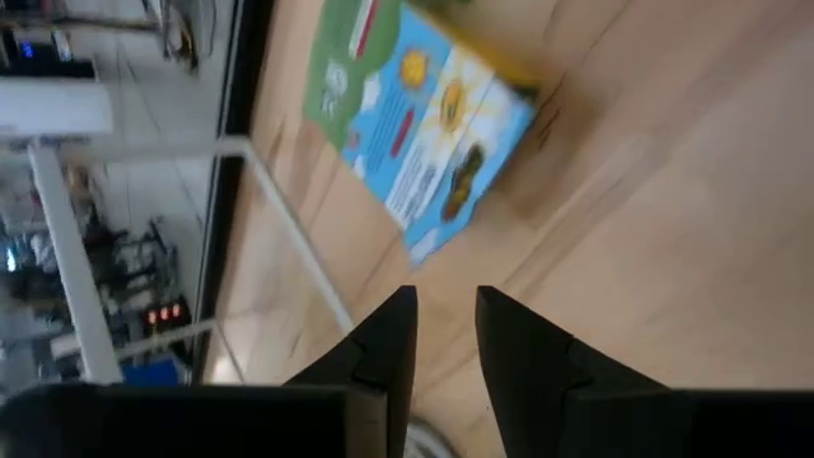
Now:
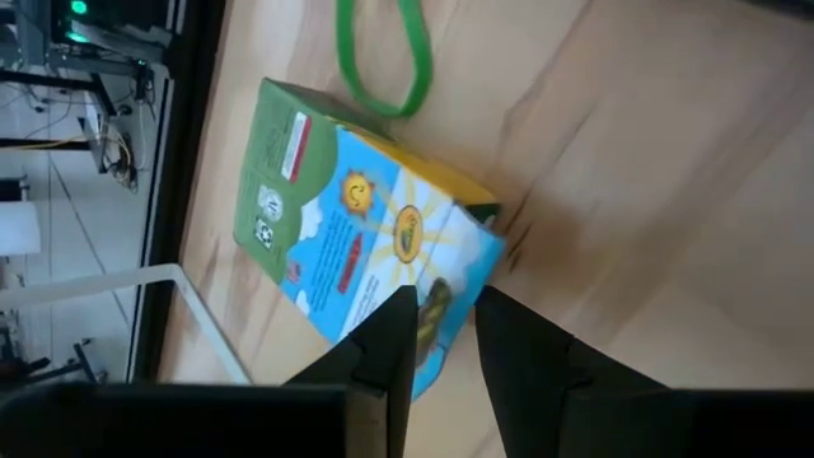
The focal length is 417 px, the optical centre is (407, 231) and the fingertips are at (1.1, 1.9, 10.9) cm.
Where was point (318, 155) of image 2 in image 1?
[381, 33]
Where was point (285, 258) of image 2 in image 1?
[347, 128]
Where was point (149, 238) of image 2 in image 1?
[225, 112]
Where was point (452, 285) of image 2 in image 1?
[483, 148]
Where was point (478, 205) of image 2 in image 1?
[516, 80]
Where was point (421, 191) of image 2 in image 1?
[468, 68]
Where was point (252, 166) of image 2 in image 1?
[322, 43]
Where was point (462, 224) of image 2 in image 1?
[498, 98]
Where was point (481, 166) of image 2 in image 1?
[527, 47]
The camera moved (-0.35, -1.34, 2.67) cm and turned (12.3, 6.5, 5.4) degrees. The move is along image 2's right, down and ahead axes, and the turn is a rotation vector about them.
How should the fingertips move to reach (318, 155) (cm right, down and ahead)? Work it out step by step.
Match in image 1: (381, 33)
Lens distortion: small, but there's too little parallax to triangulate reliably
Estimated depth ≈ 13.9 cm
Right of the camera = (x − centre x) × depth ÷ focal length = (318 − 407) × 13.9 ÷ 417 = -3.0 cm
Down from the camera = (y − centre y) × depth ÷ focal length = (155 − 231) × 13.9 ÷ 417 = -2.5 cm
From the fingertips = (right, down, depth) − fingertips = (-3.0, -2.5, 13.9) − (1.1, 1.9, 10.9) = (-4.1, -4.4, 3.0) cm
Between the fingers? no
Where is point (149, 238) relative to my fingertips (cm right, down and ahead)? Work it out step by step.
Match in image 1: (225, 112)
Lens distortion: small
Without the rotation = (225, 112) rotated by (-12.3, -6.5, -5.4) degrees = (166, 220)
Disparity in y = 220 − 238 = -18 px
Pixels from centre = 220 − 231 = -11 px
Depth = (focal length × move down − pixels from centre × move ahead) ÷ disparity = (417 × (-1.34) − (-11) × 2.67) ÷ (-18) = (-558.78 − (-29.37)) ÷ (-18) = -529.41 ÷ (-18) = 29.4 cm
Right of the camera ≈ -18.4 cm
Down from the camera ≈ 0.5 cm
From the fingertips = (right, down, depth) − fingertips = (-18.4, 0.5, 29.4) − (1.1, 1.9, 10.9) = (-19.5, -1.4, 18.5) cm
Between the fingers? no
